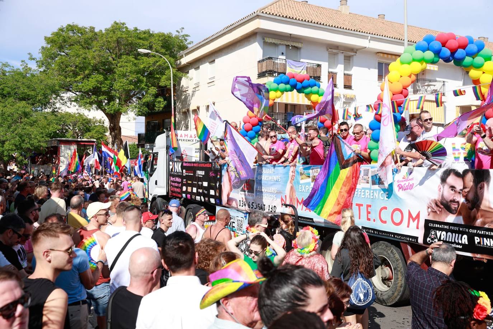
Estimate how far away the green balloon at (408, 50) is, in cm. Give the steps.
Edges: (404, 49), (415, 49)
Physical size ≈ 20.5 cm
Size in pixels = 415 − 404 = 11 px
Focal length ≈ 430 px
Distance from the camera = focal length × physical size ÷ size in pixels = 430 × 20.5 ÷ 11 = 801.4 cm
